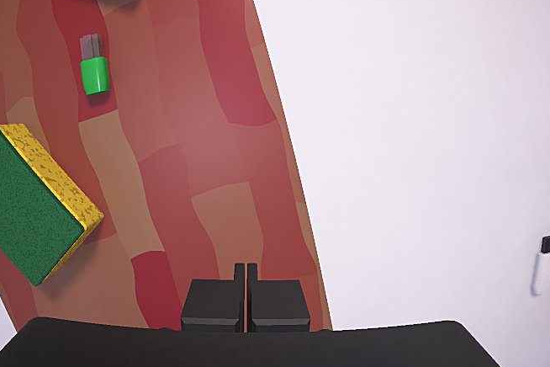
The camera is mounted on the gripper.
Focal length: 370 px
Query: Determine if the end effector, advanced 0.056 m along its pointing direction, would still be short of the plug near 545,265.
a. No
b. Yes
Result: b
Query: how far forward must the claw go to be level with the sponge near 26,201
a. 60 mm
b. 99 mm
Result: a
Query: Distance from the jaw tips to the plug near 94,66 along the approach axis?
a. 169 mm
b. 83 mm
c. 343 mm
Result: b
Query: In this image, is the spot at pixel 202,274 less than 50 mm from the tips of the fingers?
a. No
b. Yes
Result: a
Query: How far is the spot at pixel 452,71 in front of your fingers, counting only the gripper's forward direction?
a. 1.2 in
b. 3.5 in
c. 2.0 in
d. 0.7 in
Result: b
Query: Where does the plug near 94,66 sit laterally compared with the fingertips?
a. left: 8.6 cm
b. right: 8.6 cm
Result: a
